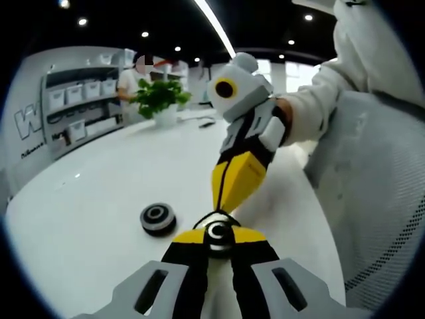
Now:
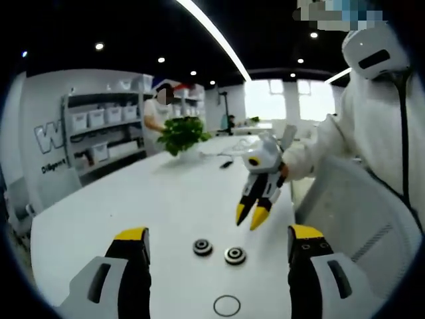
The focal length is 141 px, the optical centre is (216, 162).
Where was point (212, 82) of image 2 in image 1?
[197, 59]
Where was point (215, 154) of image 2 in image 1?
[195, 118]
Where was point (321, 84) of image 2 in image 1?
[309, 68]
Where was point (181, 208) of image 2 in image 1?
[142, 166]
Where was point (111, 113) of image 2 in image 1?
[89, 88]
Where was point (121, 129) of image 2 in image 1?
[100, 107]
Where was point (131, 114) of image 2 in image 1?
[110, 89]
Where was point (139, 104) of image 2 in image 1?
[118, 78]
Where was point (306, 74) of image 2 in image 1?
[295, 57]
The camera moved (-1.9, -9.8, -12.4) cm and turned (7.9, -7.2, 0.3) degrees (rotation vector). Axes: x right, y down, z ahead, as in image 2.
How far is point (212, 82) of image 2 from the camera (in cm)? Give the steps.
Match in image 1: (197, 59)
Lens distortion: too large to triangulate
Estimated depth ≈ 493.4 cm
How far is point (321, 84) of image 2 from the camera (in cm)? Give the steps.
Match in image 1: (309, 68)
Lens distortion: too large to triangulate
Estimated depth ≈ 369.2 cm
